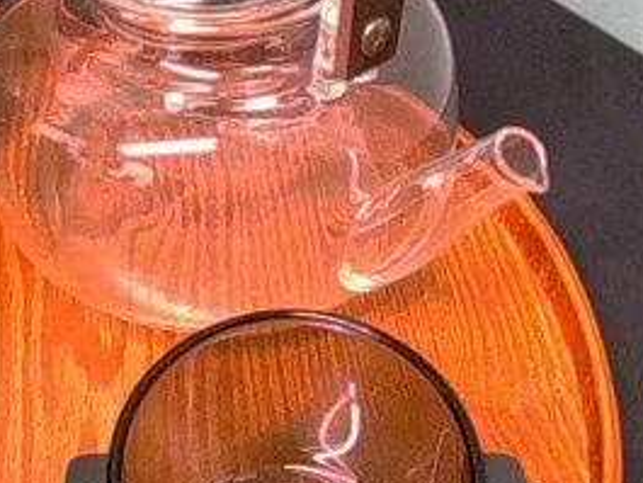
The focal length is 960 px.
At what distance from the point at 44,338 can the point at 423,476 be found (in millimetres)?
130

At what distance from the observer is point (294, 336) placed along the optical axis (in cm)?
19.5

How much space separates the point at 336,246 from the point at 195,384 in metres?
0.070

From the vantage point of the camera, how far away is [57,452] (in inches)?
9.77

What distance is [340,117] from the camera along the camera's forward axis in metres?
0.239

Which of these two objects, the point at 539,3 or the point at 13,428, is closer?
the point at 13,428

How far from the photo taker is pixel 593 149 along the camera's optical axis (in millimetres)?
356

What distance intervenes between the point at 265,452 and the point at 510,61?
236mm

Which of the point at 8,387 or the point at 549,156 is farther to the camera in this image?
the point at 549,156

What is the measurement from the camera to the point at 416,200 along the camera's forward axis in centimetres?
23.3

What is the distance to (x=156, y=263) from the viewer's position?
0.828 ft

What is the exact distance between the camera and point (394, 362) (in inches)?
7.53

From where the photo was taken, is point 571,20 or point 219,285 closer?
point 219,285

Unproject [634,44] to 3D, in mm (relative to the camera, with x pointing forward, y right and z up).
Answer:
(413, 133, 84)

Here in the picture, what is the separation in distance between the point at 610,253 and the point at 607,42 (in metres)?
0.130

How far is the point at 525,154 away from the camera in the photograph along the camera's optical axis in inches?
8.44

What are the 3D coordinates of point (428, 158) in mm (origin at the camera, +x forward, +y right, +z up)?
(258, 28, 22)
